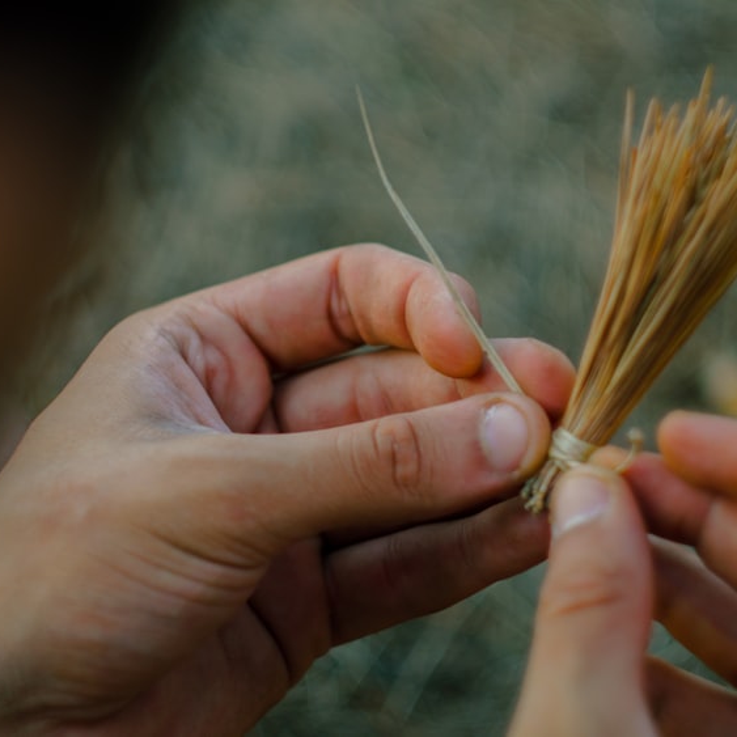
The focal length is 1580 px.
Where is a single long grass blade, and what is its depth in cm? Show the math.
Pixel: (435, 258)
Edge pixels: (354, 88), (516, 392)
Size in the image = √((516 − 354)² + (392 − 88)²) = 344 px
True size ≈ 7.5 cm
Distance from the camera = focal length × true size ÷ size in the image = 1580 × 7.5 ÷ 344 = 34.4 cm
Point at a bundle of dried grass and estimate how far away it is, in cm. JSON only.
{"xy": [669, 250], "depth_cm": 31.2}
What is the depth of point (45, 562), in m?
0.324
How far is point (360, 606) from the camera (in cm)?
38.9
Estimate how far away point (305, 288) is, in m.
0.396
